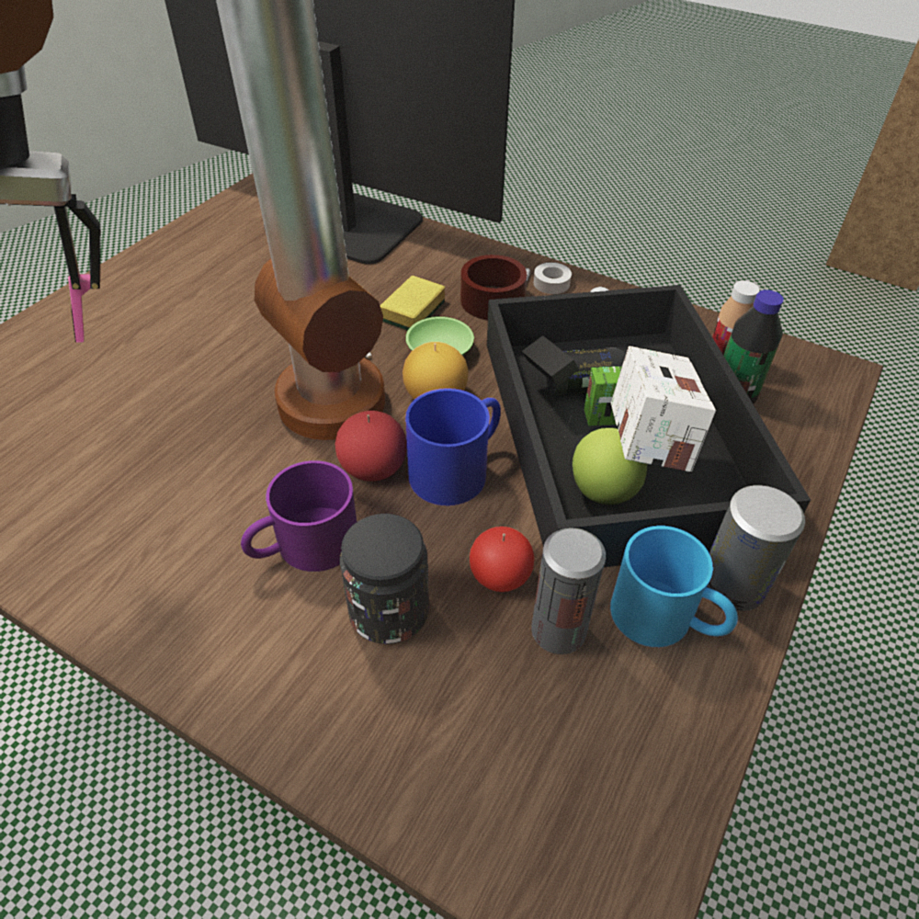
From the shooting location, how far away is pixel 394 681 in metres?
0.717

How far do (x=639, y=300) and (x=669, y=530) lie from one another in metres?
0.408

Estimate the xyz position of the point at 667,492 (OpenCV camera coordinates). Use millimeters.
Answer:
(236, 37, 877)

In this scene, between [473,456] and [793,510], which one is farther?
[473,456]

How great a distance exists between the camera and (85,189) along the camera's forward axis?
2.869 metres

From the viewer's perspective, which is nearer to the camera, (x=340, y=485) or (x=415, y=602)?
(x=415, y=602)

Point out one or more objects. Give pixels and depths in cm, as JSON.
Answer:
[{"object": "mug", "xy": [306, 504], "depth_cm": 84.3}]

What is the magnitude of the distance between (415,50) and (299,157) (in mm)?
413

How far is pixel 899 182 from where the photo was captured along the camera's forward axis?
238.7 centimetres

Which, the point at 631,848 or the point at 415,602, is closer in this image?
the point at 631,848

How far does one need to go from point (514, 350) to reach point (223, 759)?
0.621m

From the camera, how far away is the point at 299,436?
3.067ft

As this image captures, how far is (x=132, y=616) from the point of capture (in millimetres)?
761

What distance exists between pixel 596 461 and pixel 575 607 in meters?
0.190

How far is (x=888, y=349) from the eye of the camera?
7.725 ft

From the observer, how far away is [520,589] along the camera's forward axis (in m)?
0.788

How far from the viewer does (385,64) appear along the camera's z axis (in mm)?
1043

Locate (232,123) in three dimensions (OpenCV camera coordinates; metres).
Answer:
(-0.361, -0.535, 1.233)
